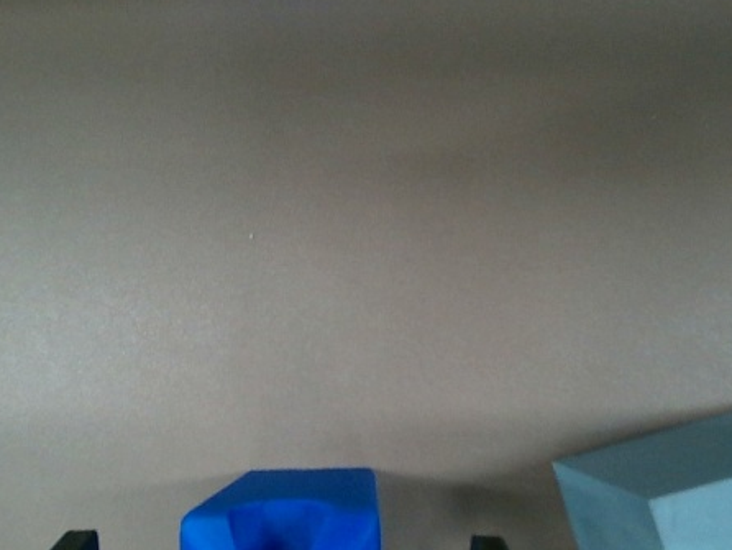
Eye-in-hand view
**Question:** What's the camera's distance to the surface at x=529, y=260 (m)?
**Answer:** 0.227 metres

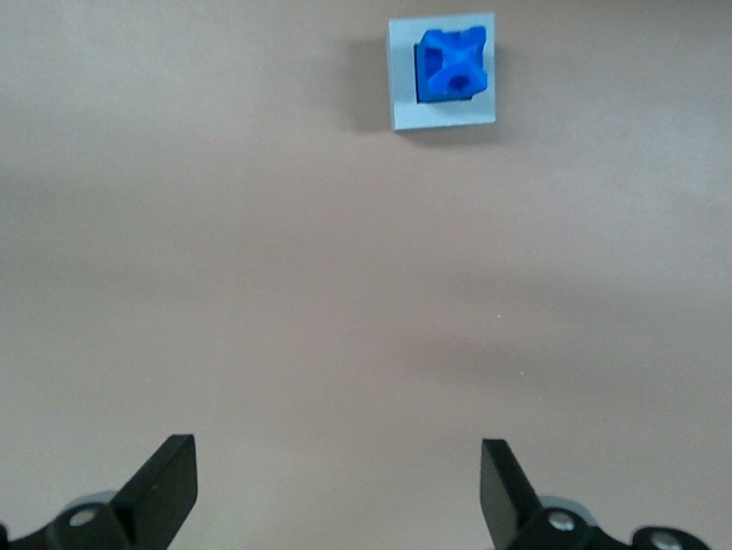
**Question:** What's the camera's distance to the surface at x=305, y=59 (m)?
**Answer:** 0.488 metres

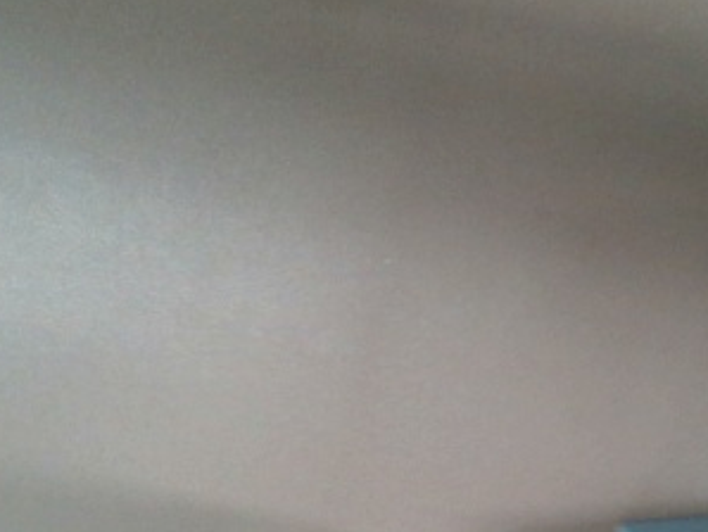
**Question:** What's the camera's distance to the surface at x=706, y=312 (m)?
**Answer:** 0.328 metres

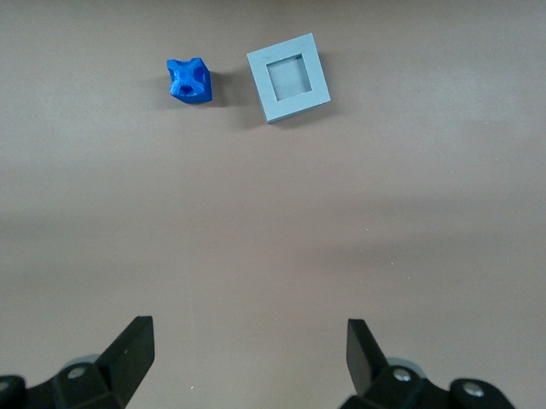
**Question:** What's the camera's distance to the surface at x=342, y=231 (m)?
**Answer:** 0.549 metres

